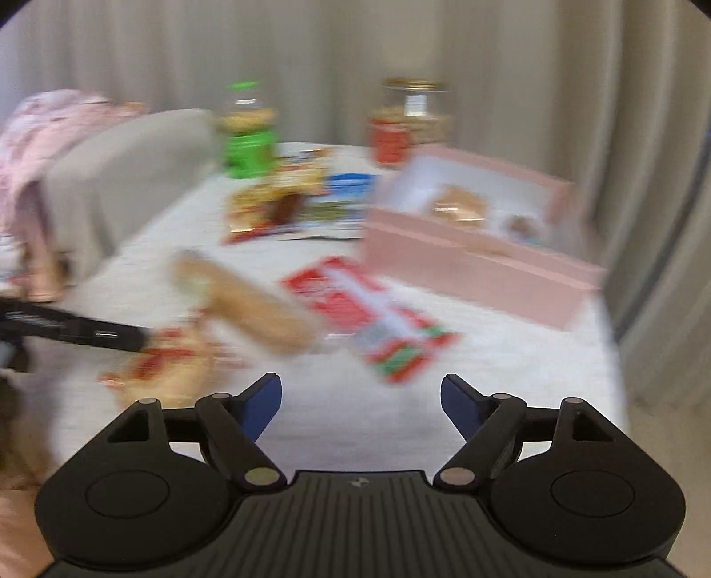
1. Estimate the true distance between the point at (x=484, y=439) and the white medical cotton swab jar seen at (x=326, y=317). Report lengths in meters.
Not in frame
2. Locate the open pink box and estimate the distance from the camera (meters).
(x=471, y=271), 0.263 m
